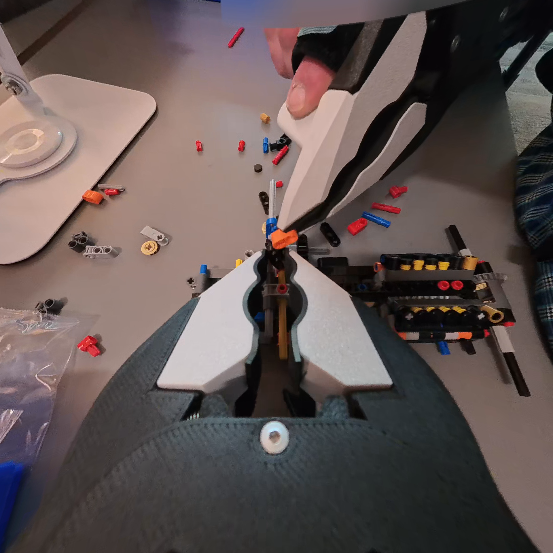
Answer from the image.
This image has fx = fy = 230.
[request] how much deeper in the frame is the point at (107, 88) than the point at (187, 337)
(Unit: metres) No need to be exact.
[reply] Approx. 0.19 m
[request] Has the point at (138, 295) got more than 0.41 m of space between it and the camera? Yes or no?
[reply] No
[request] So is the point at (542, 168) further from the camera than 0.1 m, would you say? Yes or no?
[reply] Yes
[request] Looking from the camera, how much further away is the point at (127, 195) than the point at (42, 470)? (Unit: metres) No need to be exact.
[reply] Approx. 0.08 m
